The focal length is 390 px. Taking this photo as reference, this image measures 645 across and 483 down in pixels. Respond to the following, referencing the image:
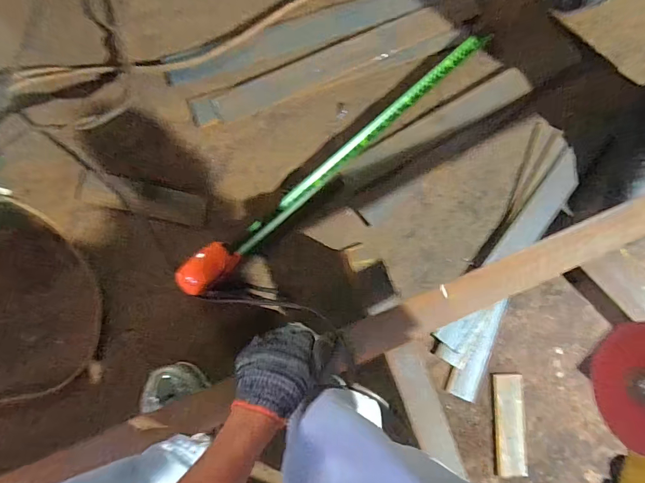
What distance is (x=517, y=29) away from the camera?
69.7 cm

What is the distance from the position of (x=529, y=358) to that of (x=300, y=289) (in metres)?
0.40

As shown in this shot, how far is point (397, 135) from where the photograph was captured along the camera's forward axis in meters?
0.64

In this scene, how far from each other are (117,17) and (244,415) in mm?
628

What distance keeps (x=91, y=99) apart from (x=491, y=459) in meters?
0.83

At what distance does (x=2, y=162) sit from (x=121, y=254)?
0.21 m

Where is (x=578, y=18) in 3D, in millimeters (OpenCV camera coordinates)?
(510, -443, 761)

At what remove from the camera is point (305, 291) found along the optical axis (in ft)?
2.03

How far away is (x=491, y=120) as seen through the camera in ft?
2.18

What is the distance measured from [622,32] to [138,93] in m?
0.89

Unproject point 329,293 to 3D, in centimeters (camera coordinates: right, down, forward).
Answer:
(1.1, 8.2, 62.3)

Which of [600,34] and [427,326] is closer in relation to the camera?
[427,326]

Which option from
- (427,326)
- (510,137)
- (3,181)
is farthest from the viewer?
(510,137)

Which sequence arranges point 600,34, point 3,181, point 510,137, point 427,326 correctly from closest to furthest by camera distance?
point 427,326, point 3,181, point 510,137, point 600,34

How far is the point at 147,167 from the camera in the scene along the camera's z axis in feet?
2.02

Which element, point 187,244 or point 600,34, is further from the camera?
point 600,34

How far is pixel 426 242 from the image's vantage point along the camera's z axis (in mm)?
639

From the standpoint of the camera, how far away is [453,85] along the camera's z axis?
2.149ft

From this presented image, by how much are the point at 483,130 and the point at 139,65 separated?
567 millimetres

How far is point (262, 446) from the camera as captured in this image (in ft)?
1.32

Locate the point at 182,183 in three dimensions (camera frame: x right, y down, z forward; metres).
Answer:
(-0.217, -0.090, 0.617)

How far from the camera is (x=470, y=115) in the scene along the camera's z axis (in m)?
0.66
